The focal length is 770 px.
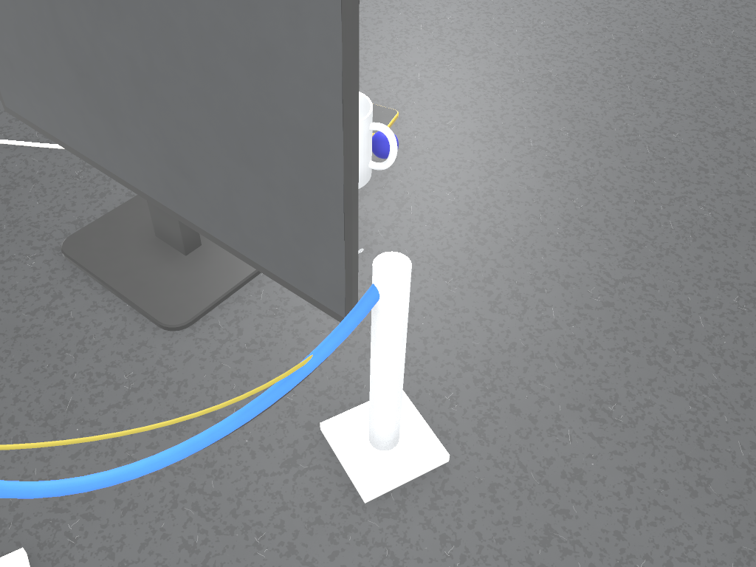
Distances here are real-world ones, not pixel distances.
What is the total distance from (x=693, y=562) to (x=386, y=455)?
28.5 centimetres

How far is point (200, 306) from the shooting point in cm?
86.1

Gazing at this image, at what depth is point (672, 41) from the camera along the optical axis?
133.8 cm

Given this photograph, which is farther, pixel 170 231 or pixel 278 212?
pixel 170 231

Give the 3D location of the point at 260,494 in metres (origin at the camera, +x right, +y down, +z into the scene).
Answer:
(-0.108, 0.195, 0.711)

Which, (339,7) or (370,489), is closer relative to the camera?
(339,7)

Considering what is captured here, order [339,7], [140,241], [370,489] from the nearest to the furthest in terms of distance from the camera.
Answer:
1. [339,7]
2. [370,489]
3. [140,241]

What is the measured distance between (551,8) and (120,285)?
0.960 metres

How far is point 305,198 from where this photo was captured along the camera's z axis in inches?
26.56

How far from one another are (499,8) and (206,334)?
2.945 feet

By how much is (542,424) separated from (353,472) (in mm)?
199

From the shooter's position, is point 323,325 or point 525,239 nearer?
point 323,325

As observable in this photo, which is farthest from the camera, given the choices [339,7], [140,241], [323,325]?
[140,241]

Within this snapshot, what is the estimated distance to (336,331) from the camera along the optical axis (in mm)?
594

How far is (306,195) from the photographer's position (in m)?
0.670

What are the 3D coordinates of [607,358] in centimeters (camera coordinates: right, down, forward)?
(24.8, 8.1, 83.4)

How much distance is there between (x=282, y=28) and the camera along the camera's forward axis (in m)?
0.570

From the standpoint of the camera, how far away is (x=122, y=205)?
0.981m

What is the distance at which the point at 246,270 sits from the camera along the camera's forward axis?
90.3cm

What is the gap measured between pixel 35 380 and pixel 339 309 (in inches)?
13.03

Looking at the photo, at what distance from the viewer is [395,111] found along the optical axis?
1.151 m

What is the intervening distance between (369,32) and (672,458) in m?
0.897

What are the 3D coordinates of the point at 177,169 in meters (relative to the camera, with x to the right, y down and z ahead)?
(-0.206, -0.117, 0.792)
